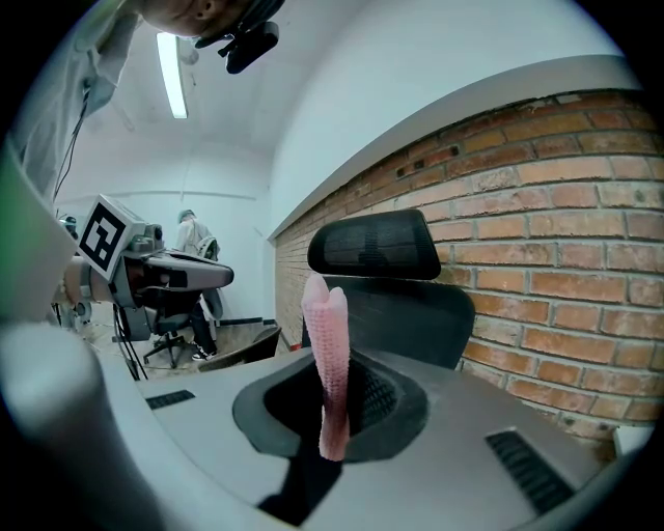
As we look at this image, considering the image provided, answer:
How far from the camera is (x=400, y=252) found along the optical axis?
35.0cm

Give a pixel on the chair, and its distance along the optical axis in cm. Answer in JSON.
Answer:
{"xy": [399, 302], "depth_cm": 42.0}

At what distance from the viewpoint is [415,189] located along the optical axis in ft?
1.507

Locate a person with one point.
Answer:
[195, 238]

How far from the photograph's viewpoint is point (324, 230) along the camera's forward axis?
484 millimetres

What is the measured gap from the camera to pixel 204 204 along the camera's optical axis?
84.90 inches

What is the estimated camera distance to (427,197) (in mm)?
423

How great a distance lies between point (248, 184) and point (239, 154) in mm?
725

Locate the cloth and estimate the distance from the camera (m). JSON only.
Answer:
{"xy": [326, 341], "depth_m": 0.074}

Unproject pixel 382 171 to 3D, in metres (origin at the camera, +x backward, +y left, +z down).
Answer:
(-0.588, -0.192, -0.390)

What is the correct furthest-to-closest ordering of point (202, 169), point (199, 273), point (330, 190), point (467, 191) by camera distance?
1. point (202, 169)
2. point (330, 190)
3. point (467, 191)
4. point (199, 273)

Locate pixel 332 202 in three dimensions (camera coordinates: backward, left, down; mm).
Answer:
(-966, 26, -395)

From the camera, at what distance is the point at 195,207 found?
6.811 ft

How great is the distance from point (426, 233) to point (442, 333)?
0.248 m

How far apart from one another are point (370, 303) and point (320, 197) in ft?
2.504

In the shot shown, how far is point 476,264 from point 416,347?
261 millimetres

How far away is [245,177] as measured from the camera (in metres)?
2.498

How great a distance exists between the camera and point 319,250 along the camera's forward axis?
47.9 centimetres

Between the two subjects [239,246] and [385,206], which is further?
[239,246]

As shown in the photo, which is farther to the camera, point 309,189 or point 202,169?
point 202,169
